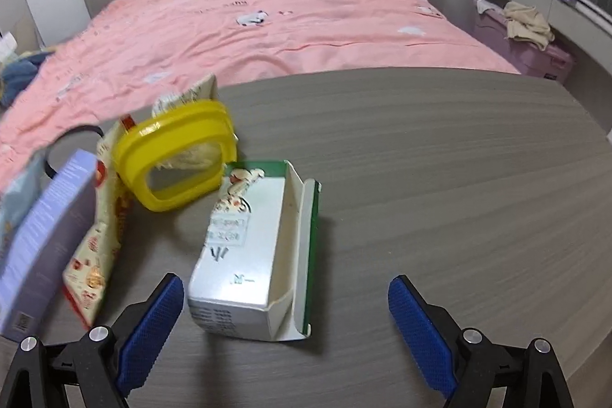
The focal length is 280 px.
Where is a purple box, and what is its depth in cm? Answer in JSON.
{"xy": [487, 24], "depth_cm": 111.4}
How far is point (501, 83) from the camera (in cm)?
24.0
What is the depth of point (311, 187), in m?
0.137
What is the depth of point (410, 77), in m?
0.243
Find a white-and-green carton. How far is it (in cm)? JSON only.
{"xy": [249, 287], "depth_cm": 10.9}
